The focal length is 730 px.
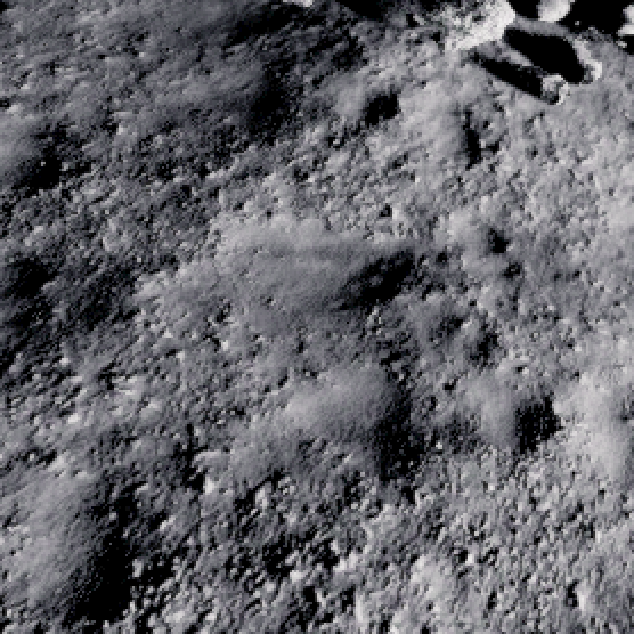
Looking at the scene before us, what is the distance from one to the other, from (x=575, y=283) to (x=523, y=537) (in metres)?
3.08

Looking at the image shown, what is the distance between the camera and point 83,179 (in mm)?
7227

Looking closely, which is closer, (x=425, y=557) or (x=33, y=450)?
(x=425, y=557)

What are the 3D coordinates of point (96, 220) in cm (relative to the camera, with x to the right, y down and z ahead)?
(-180, -73, 686)

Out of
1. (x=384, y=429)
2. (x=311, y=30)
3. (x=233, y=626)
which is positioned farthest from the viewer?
(x=311, y=30)

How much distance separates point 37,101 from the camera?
7978 mm

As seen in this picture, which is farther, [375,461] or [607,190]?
[607,190]

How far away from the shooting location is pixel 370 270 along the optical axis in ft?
22.4

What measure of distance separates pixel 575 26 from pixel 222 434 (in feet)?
26.5

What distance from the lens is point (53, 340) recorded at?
18.9ft

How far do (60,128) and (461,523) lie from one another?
532cm

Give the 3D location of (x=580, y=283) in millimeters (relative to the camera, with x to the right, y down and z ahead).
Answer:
(2601, -309, 7100)

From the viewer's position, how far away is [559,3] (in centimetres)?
1028

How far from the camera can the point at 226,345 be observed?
5.91 metres

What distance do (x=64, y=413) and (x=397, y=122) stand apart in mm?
4851

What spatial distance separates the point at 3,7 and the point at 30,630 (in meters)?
7.13

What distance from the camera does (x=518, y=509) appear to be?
199 inches

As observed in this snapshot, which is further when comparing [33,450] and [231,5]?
[231,5]

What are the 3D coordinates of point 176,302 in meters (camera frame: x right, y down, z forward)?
(-1.08, -0.06, 6.20)

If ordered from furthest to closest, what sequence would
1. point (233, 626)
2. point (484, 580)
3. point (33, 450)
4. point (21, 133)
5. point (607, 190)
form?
point (607, 190), point (21, 133), point (33, 450), point (484, 580), point (233, 626)

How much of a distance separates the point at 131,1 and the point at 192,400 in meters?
5.79

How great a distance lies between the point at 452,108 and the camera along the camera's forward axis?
8679 millimetres

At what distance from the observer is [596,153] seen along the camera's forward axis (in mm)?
8675
